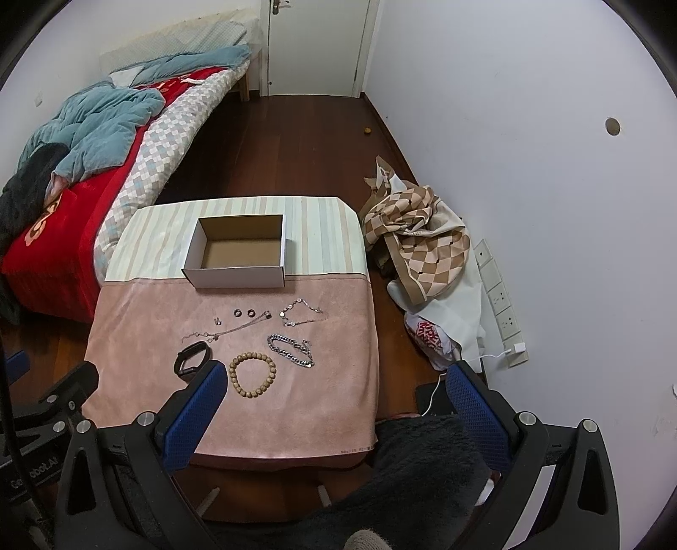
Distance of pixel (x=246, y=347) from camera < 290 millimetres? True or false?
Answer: false
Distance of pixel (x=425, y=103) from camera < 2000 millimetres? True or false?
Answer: true
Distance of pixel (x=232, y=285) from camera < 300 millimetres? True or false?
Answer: false
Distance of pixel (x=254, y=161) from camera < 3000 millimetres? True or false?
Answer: true
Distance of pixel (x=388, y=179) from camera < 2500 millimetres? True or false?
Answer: true
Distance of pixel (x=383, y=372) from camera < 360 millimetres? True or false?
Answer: false
